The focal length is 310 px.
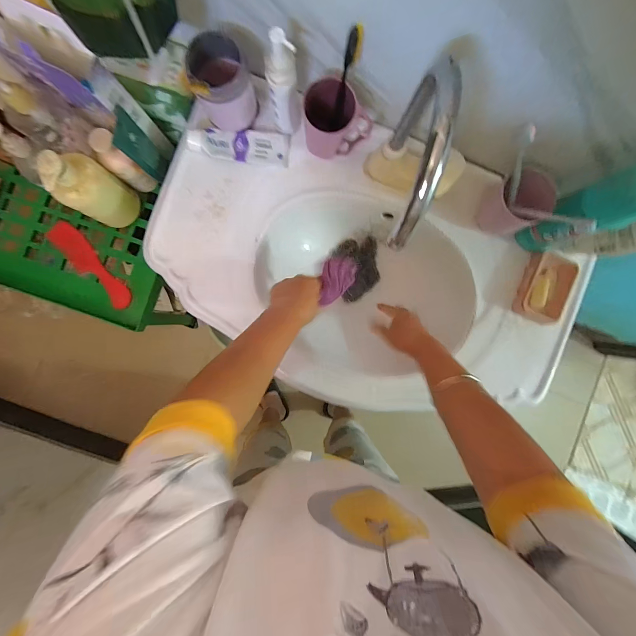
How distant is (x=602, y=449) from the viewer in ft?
4.165

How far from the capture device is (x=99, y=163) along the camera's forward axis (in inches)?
20.53

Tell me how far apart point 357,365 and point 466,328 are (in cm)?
21.8

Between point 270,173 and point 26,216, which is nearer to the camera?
point 270,173

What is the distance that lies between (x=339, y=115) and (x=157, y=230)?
1.162 feet

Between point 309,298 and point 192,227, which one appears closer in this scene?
point 309,298

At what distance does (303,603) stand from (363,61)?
60.5 cm

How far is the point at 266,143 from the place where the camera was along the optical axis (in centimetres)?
54.4

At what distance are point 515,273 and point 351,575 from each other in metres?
0.553

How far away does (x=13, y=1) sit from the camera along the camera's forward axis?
0.384 meters

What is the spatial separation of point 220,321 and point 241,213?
0.193 metres

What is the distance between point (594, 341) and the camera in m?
1.300

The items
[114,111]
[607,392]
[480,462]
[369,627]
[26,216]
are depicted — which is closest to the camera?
[369,627]

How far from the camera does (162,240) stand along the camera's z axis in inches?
21.15

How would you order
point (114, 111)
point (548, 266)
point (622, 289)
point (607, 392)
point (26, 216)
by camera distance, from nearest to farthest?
point (114, 111)
point (548, 266)
point (26, 216)
point (622, 289)
point (607, 392)

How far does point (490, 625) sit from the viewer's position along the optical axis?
18.6 centimetres

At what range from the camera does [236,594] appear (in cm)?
18.7

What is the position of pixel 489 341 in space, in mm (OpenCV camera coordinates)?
(312, 43, 569)

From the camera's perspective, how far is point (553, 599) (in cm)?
21.9

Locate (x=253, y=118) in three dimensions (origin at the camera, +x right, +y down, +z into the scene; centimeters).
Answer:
(-10.9, -33.5, 52.3)

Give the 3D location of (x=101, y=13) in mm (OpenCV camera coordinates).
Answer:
(-225, -316, 324)

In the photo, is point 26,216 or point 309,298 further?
point 26,216

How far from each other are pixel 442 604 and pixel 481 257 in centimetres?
52.6
